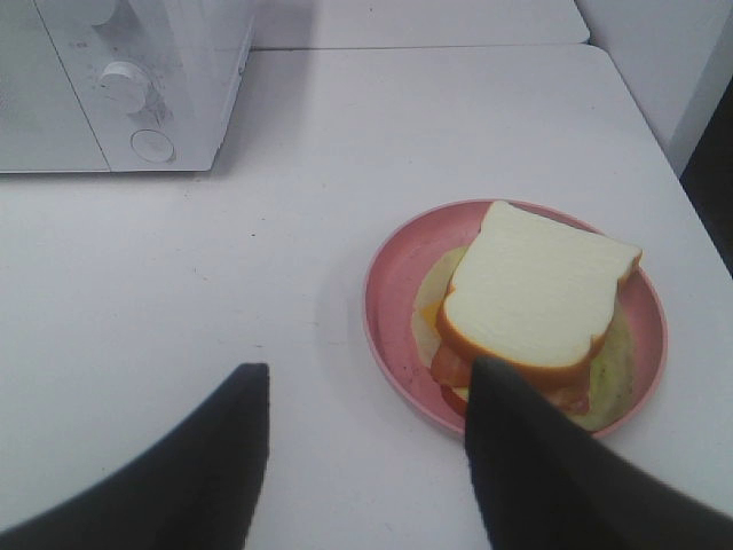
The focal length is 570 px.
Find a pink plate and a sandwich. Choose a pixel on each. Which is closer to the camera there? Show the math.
Pink plate: at (406, 257), depth ≈ 45.7 cm
Sandwich: at (525, 297), depth ≈ 37.3 cm
Depths: 37.3 < 45.7
Answer: sandwich
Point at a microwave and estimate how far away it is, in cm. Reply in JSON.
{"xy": [116, 85], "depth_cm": 43.8}
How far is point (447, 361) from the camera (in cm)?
37.4
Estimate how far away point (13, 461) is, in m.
0.370
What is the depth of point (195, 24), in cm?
47.4
